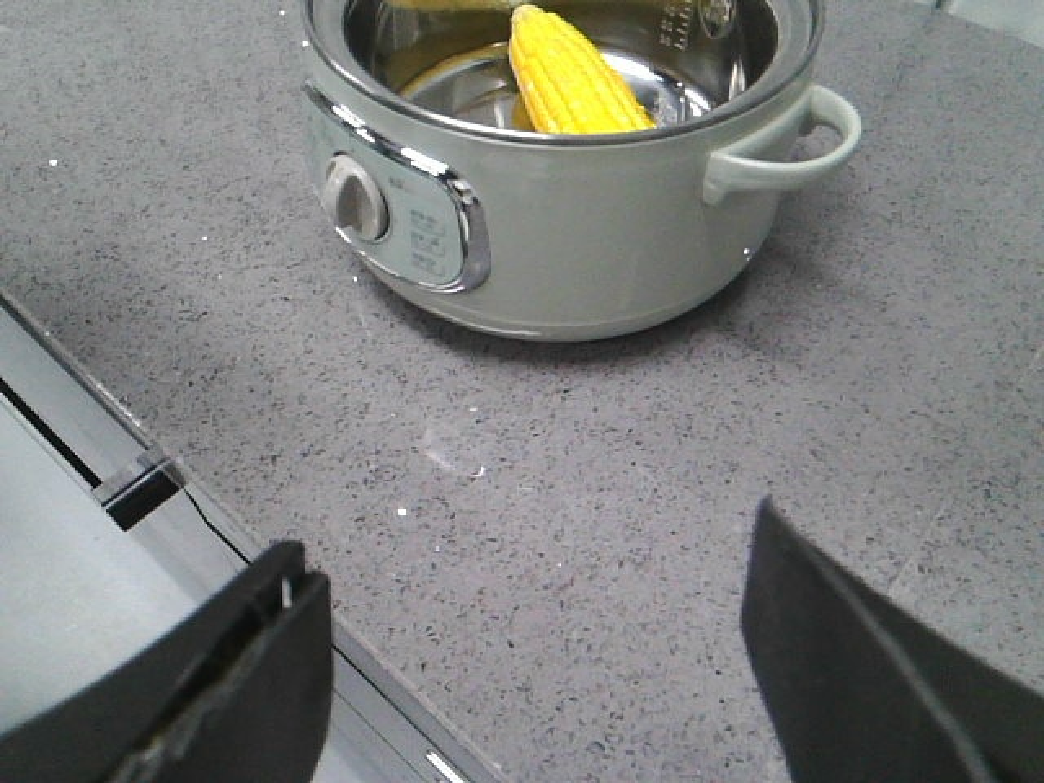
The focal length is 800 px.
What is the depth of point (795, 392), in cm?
40.0
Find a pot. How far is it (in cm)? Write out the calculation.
Pixel: (516, 232)
Edge pixels: (310, 170), (834, 170)
Size in the image = 834 − 310 = 524 px
True size ≈ 23.0 cm
Depth = focal length × true size ÷ size in the image = 800 × 23.0 ÷ 524 = 35.1 cm
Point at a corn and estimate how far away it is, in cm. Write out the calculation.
Pixel: (575, 93)
Edge pixels: (526, 108), (601, 55)
Size in the image = √((601 − 526)² + (108 − 55)²) = 92 px
True size ≈ 4.6 cm
Depth = focal length × true size ÷ size in the image = 800 × 4.6 ÷ 92 = 40.0 cm
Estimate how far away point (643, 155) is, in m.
0.309
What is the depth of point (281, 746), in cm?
9.7
